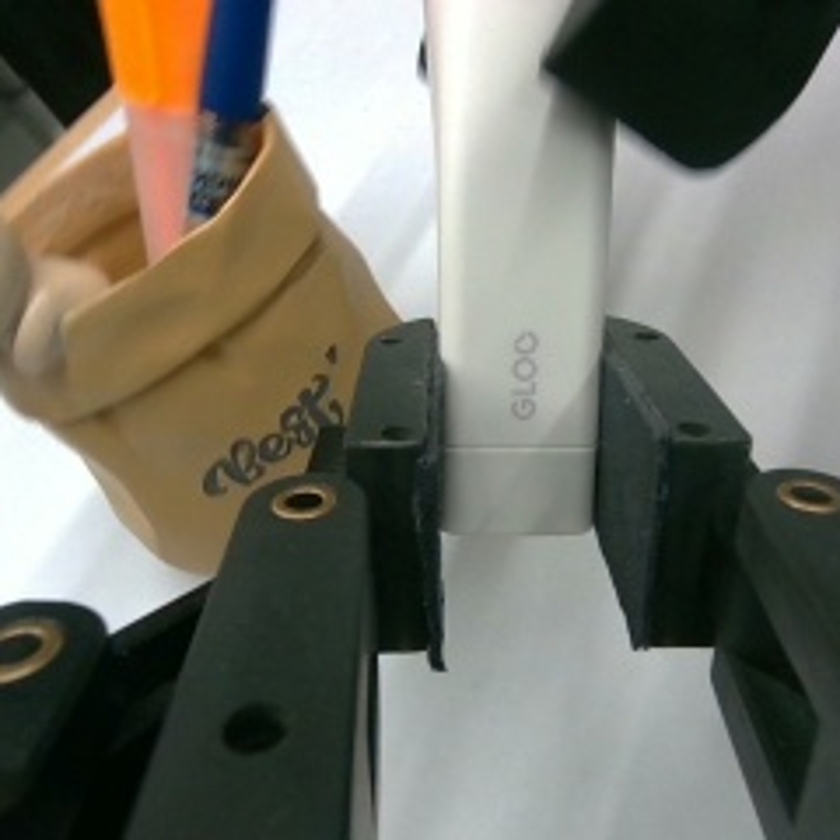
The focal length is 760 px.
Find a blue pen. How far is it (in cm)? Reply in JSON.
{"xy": [232, 124], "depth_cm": 14.2}
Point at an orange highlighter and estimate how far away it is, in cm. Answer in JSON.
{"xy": [173, 40], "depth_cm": 13.7}
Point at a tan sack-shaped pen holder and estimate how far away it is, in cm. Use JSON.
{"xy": [176, 358], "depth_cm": 13.7}
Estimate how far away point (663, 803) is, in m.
0.122
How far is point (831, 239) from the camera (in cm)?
17.7
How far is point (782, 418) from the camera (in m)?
0.154
